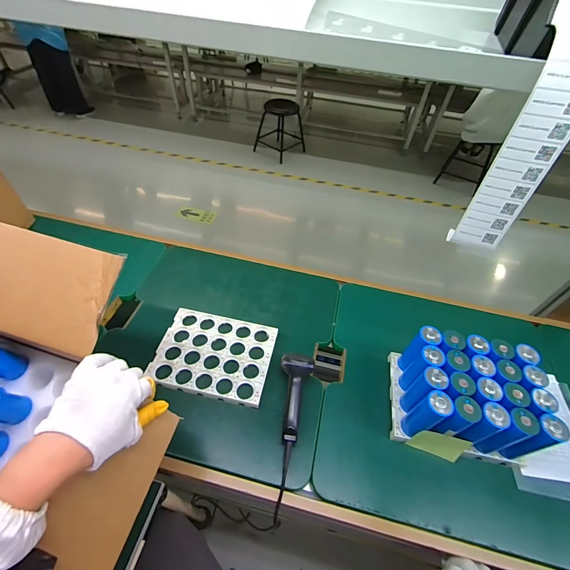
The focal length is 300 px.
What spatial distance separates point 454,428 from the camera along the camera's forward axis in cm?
48.4

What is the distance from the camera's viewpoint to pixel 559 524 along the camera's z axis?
1.612ft

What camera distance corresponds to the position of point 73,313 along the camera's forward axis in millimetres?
397

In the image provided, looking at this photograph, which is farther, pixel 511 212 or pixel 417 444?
pixel 417 444

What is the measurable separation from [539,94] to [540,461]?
71.6 centimetres

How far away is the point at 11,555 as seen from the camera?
258mm

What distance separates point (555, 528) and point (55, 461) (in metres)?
0.725

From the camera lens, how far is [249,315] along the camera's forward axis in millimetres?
732

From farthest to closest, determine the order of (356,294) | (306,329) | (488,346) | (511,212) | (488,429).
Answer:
(356,294) > (306,329) > (488,346) > (488,429) > (511,212)

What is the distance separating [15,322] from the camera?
0.404 metres

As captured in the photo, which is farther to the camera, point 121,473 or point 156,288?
point 156,288

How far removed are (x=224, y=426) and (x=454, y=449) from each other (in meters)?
0.420

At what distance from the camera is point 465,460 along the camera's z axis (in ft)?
1.777

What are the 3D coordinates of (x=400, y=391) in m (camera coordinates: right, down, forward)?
(0.228, 0.212, 0.600)

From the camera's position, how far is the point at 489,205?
14.61 inches

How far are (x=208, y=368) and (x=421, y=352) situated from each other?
16.26 inches

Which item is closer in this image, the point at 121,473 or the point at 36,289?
the point at 121,473

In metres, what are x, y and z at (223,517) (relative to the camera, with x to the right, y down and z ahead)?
(-0.228, 0.861, 1.119)

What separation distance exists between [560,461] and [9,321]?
98.6cm

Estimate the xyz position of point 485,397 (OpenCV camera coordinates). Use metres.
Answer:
(0.316, 0.178, 0.477)

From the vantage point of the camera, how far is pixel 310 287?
0.815m

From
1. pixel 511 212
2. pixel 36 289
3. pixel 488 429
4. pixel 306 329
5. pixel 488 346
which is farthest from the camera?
pixel 306 329

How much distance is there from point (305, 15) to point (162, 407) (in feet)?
1.718
